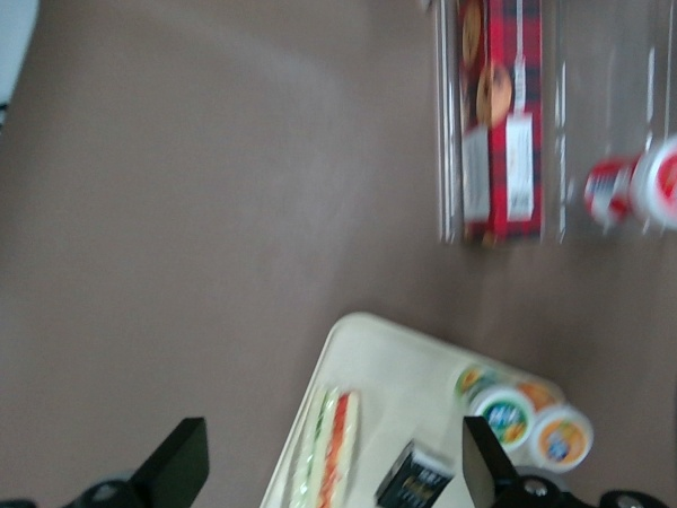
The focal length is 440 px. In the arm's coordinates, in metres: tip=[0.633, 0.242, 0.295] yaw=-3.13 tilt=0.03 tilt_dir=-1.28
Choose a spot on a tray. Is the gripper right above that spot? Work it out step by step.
Tray: at (372, 361)
Spot straight below the gripper: (360, 293)
Error right in the image ≈ 0.011 m
Error up in the image ≈ -0.073 m
Image right, in the arm's axes = (cos(yaw), sin(yaw)) = (cos(-3.13), sin(-3.13)) = (-1.000, -0.012)
Image up, in the arm's axes = (-sin(yaw), cos(yaw)) = (0.012, -1.000)
Move = error right × image right + error up × image up = 0.011 × (-1.000, -0.012) + (-0.073) × (0.012, -1.000) = (-0.012, 0.073) m
Target = tip + move = (0.633, 0.242) + (-0.012, 0.073) = (0.621, 0.315) m
Distance to move = √((-0.012)² + 0.073²) = 0.074 m
Lined up (within 0.02 m)? 0.074 ≥ 0.02, so no
